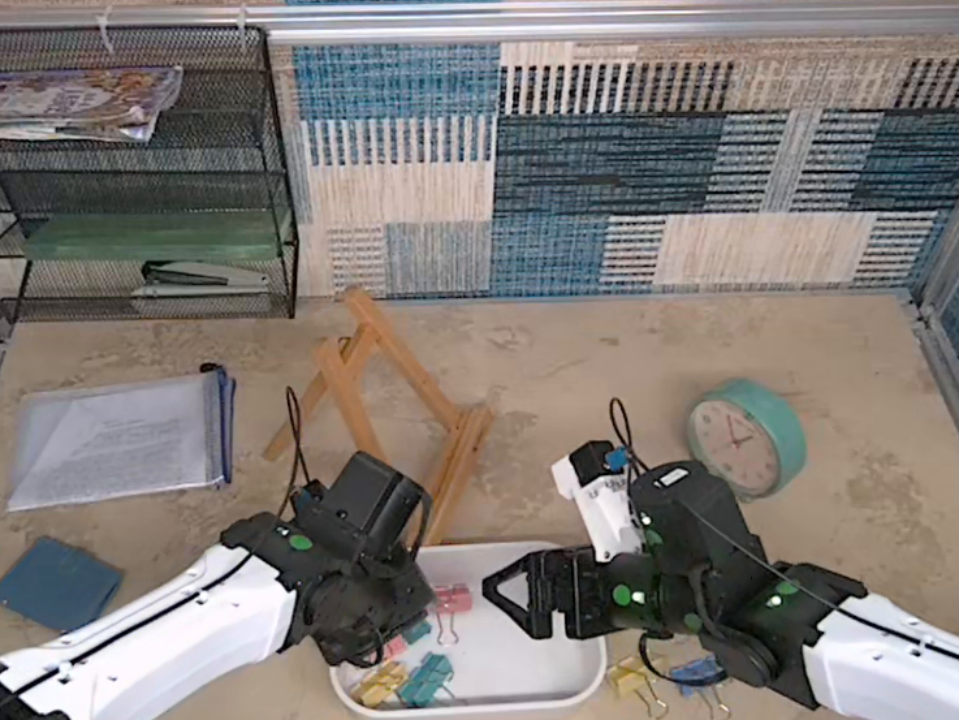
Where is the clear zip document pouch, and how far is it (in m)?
(173, 432), 1.089 m
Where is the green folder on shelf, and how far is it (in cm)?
(208, 237), 102.4 cm
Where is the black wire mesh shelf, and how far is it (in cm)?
(195, 216), 115.0 cm
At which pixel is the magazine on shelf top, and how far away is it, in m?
(17, 103), 0.891 m
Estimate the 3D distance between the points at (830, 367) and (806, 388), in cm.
5.4
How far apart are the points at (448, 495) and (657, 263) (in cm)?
45.4
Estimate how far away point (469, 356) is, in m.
1.189
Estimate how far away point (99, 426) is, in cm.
111.2
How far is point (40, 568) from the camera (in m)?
0.988
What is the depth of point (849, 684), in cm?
57.7
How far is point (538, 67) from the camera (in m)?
1.025
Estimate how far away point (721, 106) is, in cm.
106.4
